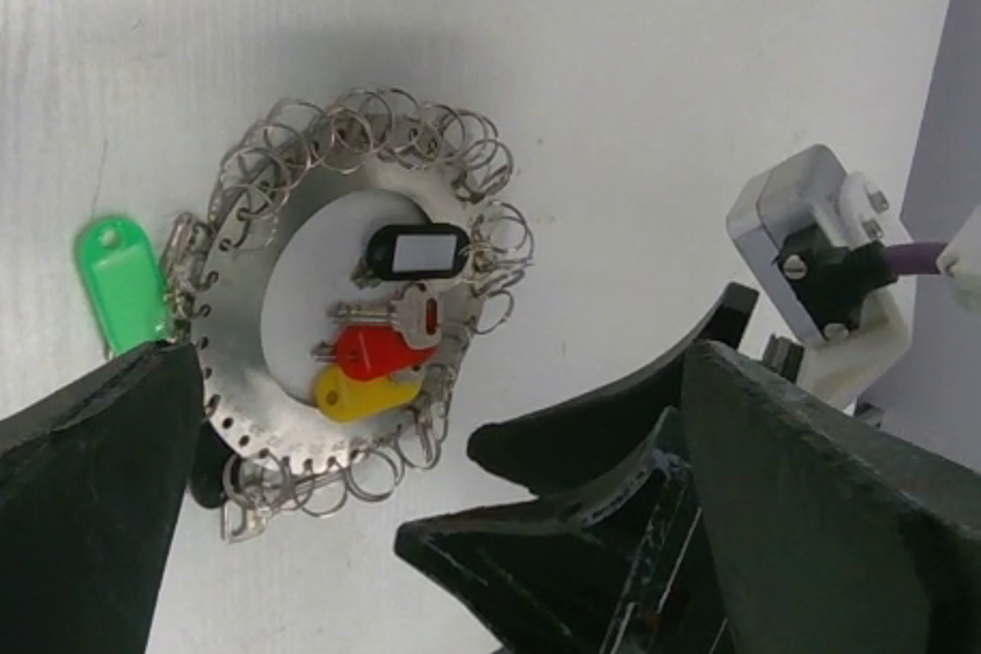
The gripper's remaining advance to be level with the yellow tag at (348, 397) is 10.2 centimeters.
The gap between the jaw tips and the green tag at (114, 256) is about 16.9 centimeters.
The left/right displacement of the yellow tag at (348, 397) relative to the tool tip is 3.7 centimeters to the left.
